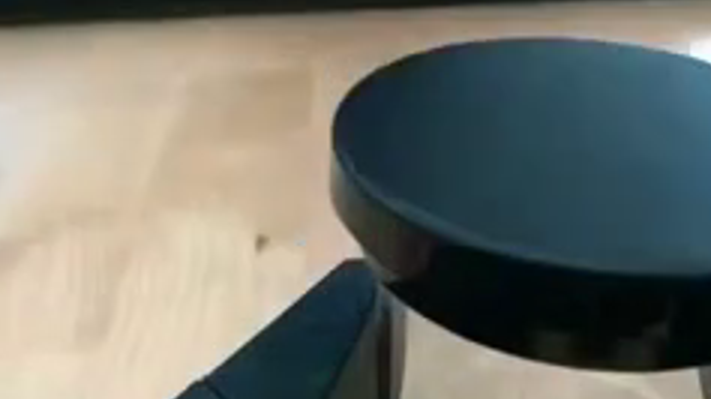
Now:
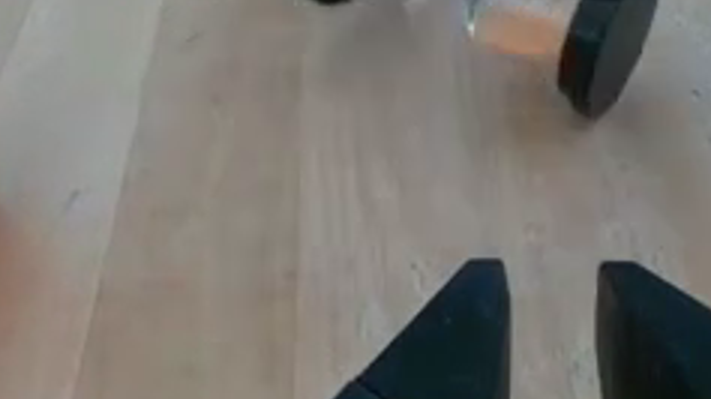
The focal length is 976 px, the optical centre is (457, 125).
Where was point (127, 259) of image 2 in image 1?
out of view
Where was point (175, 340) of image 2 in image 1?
out of view
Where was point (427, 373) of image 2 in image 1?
on the gripper
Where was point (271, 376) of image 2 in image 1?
out of view
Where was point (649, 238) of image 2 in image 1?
out of view
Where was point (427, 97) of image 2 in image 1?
out of view
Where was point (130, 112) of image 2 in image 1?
out of view
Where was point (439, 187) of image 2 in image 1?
out of view
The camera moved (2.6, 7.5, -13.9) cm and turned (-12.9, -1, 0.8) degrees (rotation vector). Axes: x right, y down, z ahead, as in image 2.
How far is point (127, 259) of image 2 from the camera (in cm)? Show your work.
In image 1: out of view, so can't triangulate
Depth: about 23.5 cm
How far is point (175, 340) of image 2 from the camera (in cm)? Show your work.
In image 1: out of view, so can't triangulate
Depth: about 21.5 cm
